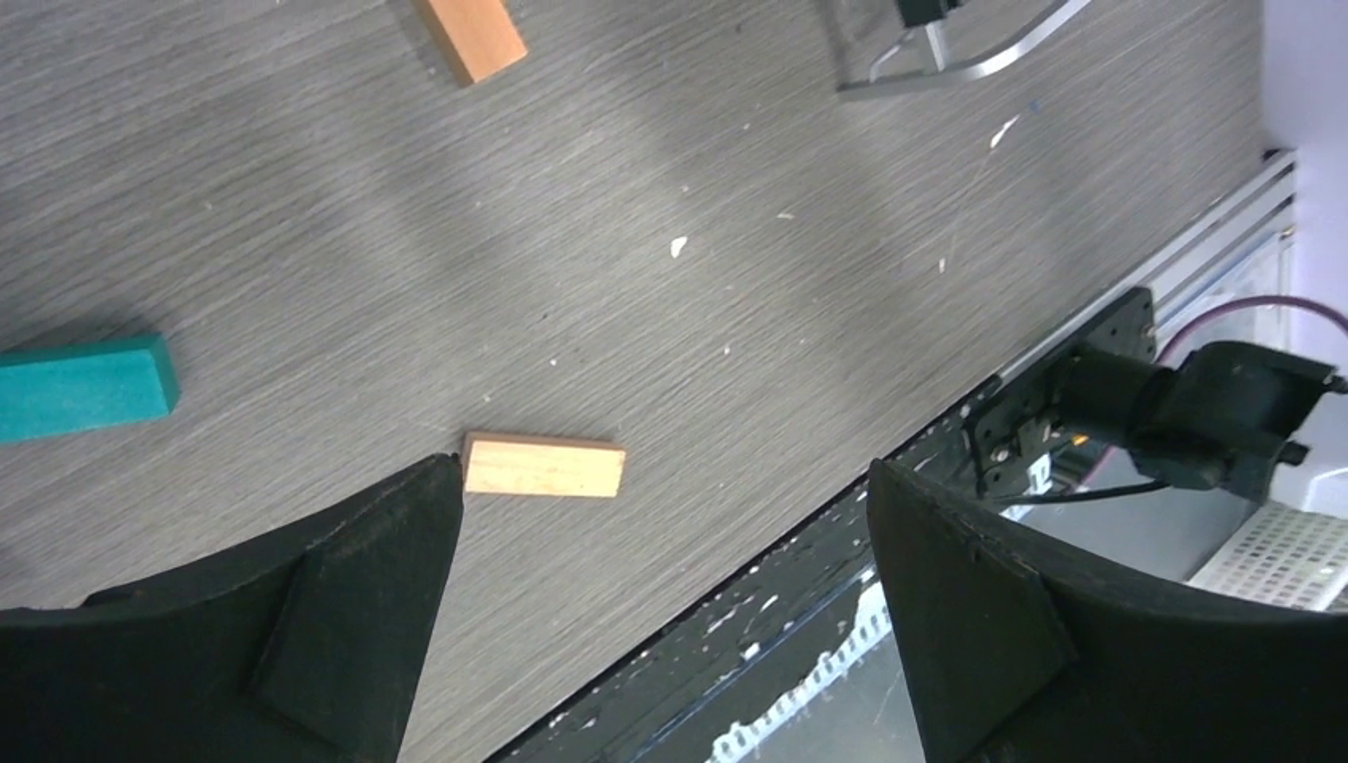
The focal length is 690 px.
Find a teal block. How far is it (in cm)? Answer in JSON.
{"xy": [80, 390], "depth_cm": 22.3}
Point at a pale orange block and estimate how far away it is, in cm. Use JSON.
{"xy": [542, 471], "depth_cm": 31.9}
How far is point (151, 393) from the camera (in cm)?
23.2
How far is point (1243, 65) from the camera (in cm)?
51.5
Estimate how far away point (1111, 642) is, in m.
0.066
